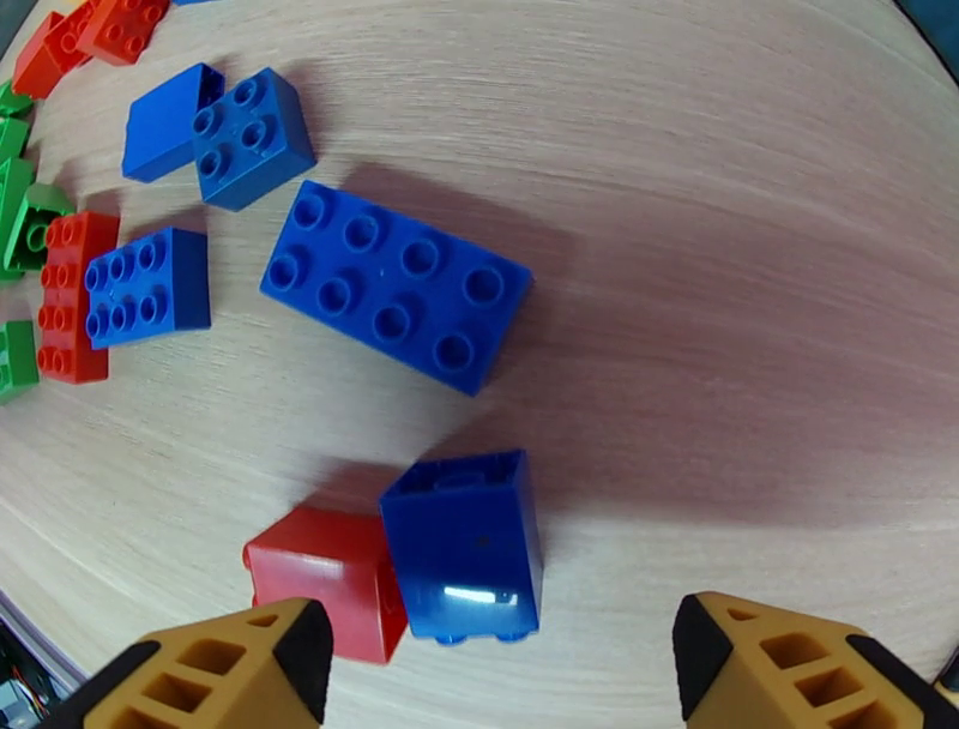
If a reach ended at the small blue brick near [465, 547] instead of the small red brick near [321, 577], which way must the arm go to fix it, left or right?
left
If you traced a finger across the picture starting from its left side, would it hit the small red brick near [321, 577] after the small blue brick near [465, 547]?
no
